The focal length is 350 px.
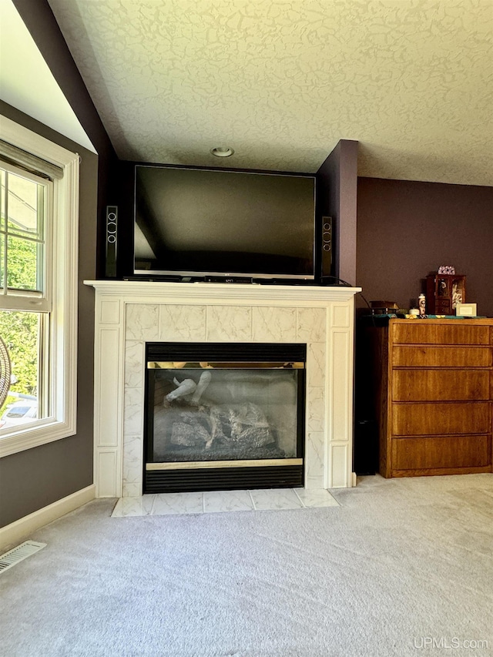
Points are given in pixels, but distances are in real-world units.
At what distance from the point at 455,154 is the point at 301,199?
1243 millimetres

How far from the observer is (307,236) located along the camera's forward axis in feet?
8.76

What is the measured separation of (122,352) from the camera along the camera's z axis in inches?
89.7

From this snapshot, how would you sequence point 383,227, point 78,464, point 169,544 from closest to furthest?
1. point 169,544
2. point 78,464
3. point 383,227

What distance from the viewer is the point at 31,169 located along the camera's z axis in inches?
73.2

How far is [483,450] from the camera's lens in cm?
266

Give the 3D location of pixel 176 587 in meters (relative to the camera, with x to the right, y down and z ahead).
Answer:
(-0.29, 1.06, 1.44)

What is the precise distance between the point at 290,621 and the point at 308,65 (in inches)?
96.5

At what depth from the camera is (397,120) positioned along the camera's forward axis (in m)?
2.25

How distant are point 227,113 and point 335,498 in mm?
2554

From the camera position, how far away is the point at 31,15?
1.35 meters

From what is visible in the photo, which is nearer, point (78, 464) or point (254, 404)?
point (78, 464)

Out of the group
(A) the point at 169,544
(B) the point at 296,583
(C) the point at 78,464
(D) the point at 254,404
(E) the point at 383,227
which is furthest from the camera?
(E) the point at 383,227

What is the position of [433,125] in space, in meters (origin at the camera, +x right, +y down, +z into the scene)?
(1.23, -1.34, 2.31)

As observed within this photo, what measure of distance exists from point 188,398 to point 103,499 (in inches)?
31.6

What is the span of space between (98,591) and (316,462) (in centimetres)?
152

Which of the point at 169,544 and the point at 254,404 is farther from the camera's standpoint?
the point at 254,404

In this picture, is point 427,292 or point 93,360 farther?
point 427,292

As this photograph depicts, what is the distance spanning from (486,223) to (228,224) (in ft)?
8.32

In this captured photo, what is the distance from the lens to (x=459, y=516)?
79.7 inches

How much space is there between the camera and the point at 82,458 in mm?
2145

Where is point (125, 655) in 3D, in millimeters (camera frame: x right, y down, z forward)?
(-387, 1044, 1117)

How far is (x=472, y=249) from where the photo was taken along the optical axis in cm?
333
